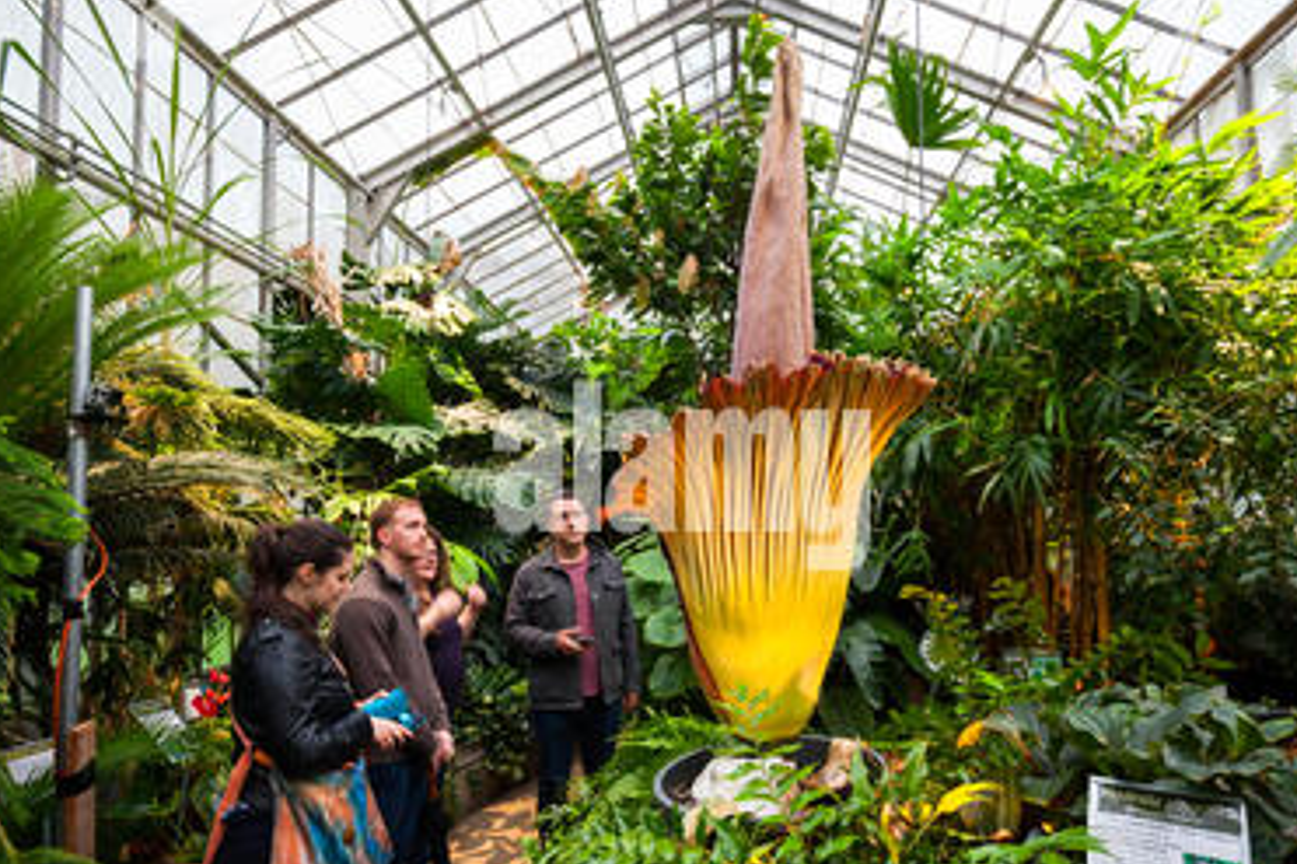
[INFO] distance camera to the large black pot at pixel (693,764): 285 cm.
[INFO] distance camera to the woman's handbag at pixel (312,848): 317 cm.
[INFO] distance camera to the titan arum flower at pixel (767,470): 263 cm.
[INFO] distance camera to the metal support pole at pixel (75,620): 274 cm.
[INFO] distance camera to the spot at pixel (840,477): 268 cm.
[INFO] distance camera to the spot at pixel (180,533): 350 cm.
